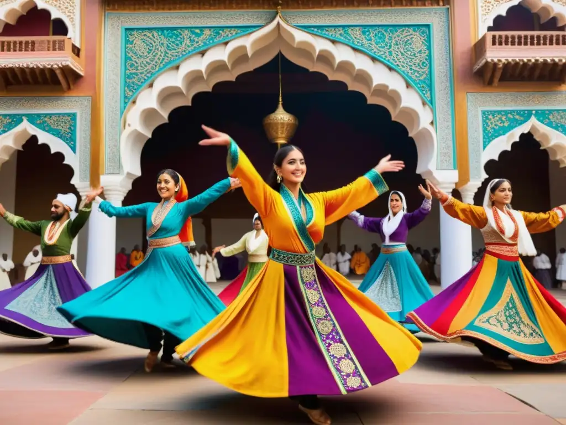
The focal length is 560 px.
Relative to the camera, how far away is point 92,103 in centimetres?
672

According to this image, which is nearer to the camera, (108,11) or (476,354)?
(476,354)

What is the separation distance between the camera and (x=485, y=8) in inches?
265

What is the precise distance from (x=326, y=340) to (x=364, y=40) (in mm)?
5291

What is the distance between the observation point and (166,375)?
10.1ft

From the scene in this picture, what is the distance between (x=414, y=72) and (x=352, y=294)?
4.92 metres

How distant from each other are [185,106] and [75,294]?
7.85 meters

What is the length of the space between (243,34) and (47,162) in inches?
234

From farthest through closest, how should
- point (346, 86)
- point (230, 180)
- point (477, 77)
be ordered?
point (346, 86), point (477, 77), point (230, 180)

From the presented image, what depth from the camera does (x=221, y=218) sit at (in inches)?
486

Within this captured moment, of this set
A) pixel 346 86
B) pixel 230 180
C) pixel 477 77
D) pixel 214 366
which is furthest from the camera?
pixel 346 86

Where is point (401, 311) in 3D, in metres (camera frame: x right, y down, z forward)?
(0.92, 0.77, 4.38)

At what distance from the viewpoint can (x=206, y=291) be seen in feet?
11.0

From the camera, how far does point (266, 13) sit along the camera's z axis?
679 cm

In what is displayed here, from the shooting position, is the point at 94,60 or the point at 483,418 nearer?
the point at 483,418

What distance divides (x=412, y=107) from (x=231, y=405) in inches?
200

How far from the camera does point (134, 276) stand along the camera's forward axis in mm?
3303

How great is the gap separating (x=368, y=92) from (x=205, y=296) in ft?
14.9

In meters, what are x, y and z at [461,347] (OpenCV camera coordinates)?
(1.34, 1.01, 4.24)

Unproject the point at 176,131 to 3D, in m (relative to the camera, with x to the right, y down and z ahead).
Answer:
(-2.19, -1.67, 11.61)

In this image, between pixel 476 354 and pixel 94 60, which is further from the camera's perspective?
pixel 94 60

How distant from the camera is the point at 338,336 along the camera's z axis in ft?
7.28

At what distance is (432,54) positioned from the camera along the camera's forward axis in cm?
674
